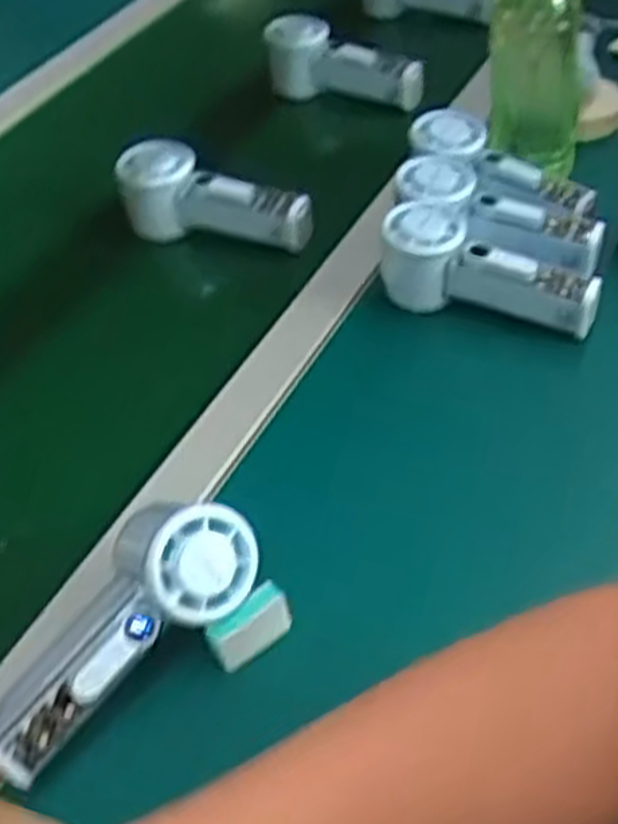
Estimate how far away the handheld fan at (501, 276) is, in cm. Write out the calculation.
Endpoints: (382, 251), (602, 287)
Real size ≈ 15.2 cm
Size in pixels = √((602 - 382)² + (287 - 251)²) = 223 px
Focal length ≈ 1020 px
Depth = focal length × real size / size in pixels = 1020 × 15.2 / 223 = 69.5 cm
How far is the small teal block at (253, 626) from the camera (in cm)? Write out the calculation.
Endpoints: (214, 657), (286, 598)
Real size ≈ 4.7 cm
Size in pixels = √((286 - 214)² + (657 - 598)²) = 93 px
Depth = focal length × real size / size in pixels = 1020 × 4.7 / 93 = 51.5 cm
